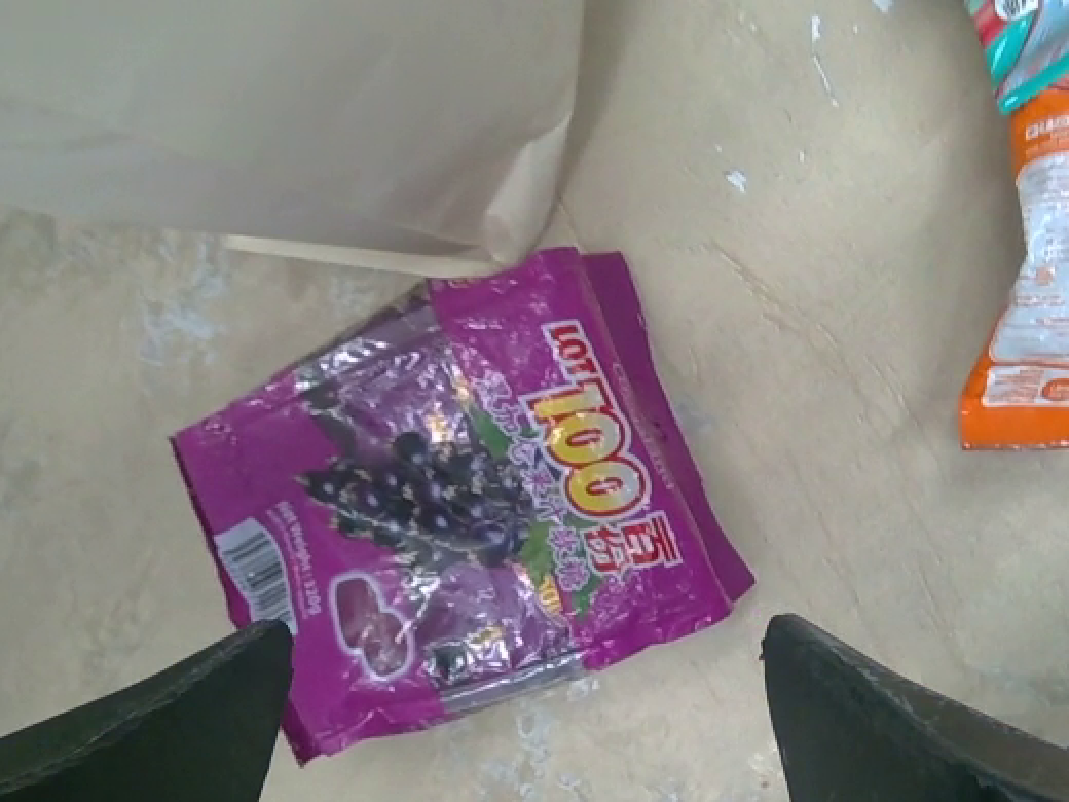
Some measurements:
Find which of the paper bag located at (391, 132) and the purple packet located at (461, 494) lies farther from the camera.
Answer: Probably the purple packet.
